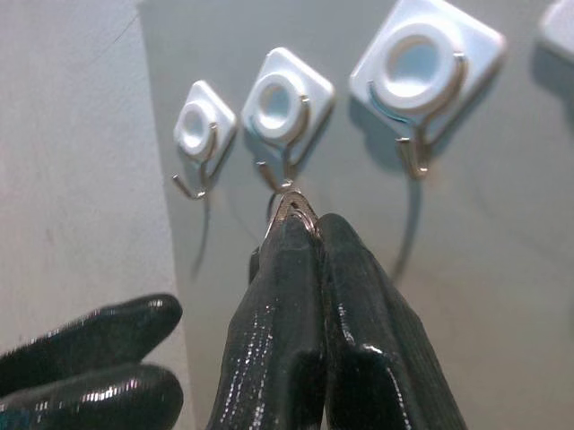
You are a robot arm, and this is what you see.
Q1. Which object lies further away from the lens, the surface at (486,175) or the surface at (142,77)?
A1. The surface at (142,77)

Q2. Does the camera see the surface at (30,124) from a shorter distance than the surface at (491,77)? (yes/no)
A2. No

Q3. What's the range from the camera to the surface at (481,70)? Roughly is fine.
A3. About 0.11 meters

